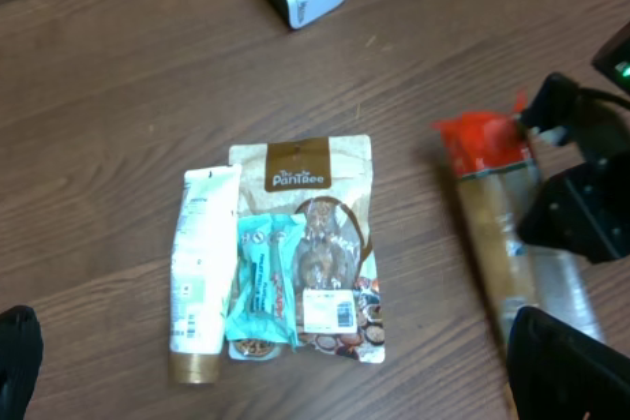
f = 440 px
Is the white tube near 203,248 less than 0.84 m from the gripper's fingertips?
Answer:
Yes
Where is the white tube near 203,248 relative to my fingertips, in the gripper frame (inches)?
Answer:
2.5 in left / 7.5 in down / 11.7 in forward
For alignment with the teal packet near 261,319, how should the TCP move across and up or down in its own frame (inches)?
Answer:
0.2 in left / 9.3 in down
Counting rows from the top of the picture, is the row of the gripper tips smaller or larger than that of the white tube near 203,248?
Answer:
Larger
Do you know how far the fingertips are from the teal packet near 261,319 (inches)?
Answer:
13.5 in
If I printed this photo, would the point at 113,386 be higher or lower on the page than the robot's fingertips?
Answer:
Lower
